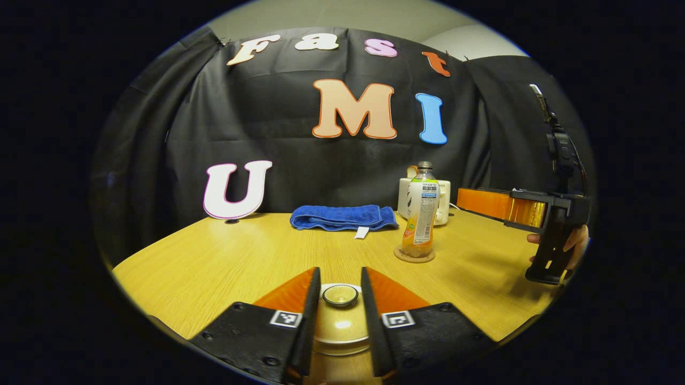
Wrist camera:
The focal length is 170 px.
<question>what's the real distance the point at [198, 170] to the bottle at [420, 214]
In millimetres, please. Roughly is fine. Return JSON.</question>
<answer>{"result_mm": 884}</answer>
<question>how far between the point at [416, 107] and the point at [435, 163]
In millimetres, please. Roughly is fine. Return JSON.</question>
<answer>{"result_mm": 341}</answer>
